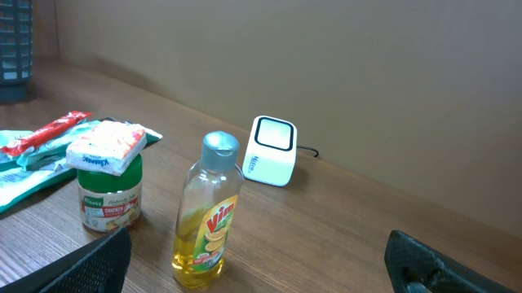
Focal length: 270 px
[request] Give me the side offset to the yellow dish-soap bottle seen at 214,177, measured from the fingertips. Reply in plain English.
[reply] The left/right displacement of the yellow dish-soap bottle seen at 214,177 relative to the tool tip is 3.8 centimetres left.
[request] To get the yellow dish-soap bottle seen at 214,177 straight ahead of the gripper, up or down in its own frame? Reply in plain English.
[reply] To aim directly at the yellow dish-soap bottle seen at 214,177, the end effector must shift, in its own frame, down.
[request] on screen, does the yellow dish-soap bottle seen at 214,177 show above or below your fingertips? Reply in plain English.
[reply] The yellow dish-soap bottle seen at 214,177 appears above the fingertips in the camera image.
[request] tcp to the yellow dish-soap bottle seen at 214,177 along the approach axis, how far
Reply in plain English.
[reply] The yellow dish-soap bottle seen at 214,177 lies ahead of the gripper tips, along the gripper axis, by 12.2 centimetres.
